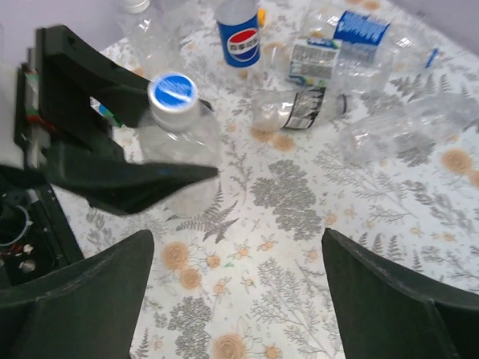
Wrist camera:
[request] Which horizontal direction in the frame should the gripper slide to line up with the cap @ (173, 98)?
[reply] left
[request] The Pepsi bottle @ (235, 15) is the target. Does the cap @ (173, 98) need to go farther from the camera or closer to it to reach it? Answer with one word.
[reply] farther
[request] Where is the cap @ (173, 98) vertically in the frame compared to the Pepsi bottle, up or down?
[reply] down
